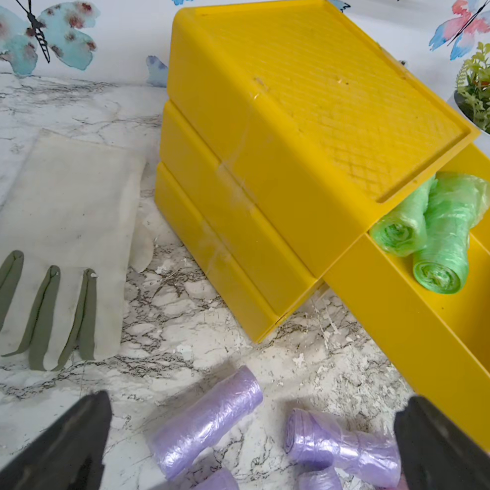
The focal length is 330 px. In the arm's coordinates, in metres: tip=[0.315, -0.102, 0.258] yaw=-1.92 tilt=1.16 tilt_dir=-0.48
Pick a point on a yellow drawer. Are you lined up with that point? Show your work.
Yellow drawer: at (270, 262)
Going straight down, the gripper lands at: (170, 467)
Offset right in the picture: about 0.052 m
Offset up in the picture: about 0.123 m
Picture right, in the arm's axes = (cos(yaw), sin(yaw)) = (cos(-1.92), sin(-1.92)) = (-0.342, -0.940)
Picture up, in the arm's axes = (-sin(yaw), cos(yaw)) = (0.940, -0.342)
Move = offset right * picture right + offset up * picture up = 0.052 * (-0.342, -0.940) + 0.123 * (0.940, -0.342) = (0.098, -0.091) m
Target = tip + move = (0.315, -0.102) + (0.098, -0.091) = (0.413, -0.193) m
Length of the move = sqrt(0.098^2 + (-0.091)^2) = 0.134 m
Lined up (within 0.02 m)? 0.134 >= 0.02, so no
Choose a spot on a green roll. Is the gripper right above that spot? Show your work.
Green roll: at (462, 196)
Going straight down, the gripper lands at: (170, 467)
Offset right in the picture: about 0.186 m
Offset up in the picture: about 0.157 m
Picture right, in the arm's axes = (cos(yaw), sin(yaw)) = (cos(-1.92), sin(-1.92)) = (-0.342, -0.940)
Picture up, in the arm's axes = (-sin(yaw), cos(yaw)) = (0.940, -0.342)
Move = offset right * picture right + offset up * picture up = 0.186 * (-0.342, -0.940) + 0.157 * (0.940, -0.342) = (0.084, -0.229) m
Target = tip + move = (0.315, -0.102) + (0.084, -0.229) = (0.399, -0.331) m
Length of the move = sqrt(0.084^2 + (-0.229)^2) = 0.244 m
Lined up (within 0.02 m)? 0.244 >= 0.02, so no
